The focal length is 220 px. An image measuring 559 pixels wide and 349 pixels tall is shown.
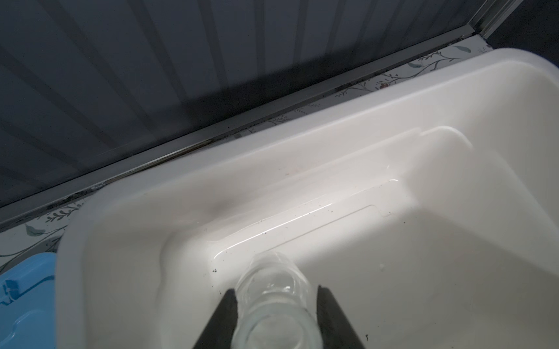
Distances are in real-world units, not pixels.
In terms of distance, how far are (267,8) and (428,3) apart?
0.29 meters

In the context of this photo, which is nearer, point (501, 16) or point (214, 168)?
point (214, 168)

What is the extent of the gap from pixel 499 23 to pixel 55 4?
2.265 ft

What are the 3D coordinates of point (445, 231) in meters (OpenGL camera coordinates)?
(0.214, -0.069, -0.286)

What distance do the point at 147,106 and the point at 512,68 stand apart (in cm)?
36.5

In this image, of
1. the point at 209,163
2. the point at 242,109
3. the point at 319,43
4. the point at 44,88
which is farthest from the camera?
the point at 242,109

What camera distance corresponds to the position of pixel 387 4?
31.5cm

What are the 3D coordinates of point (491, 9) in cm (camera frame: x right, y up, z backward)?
(40.7, 29.8, -43.1)

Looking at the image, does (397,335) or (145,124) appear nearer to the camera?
(397,335)

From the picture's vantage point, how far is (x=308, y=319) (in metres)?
0.09

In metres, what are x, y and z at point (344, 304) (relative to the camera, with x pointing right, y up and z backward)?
(0.074, -0.139, -0.253)

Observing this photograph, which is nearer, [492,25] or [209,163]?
[209,163]

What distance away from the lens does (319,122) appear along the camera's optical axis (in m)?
0.15

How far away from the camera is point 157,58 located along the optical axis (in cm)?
23.3

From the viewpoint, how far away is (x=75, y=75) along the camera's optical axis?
0.21 meters

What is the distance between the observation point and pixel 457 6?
0.40 metres

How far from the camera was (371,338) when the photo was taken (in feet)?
0.80

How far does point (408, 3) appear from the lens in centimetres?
33.3

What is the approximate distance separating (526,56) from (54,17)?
374mm

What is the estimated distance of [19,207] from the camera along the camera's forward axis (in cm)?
28.8

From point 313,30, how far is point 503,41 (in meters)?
0.44

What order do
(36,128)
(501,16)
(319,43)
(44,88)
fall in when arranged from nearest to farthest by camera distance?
(44,88)
(36,128)
(319,43)
(501,16)

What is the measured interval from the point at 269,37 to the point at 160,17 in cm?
12.3
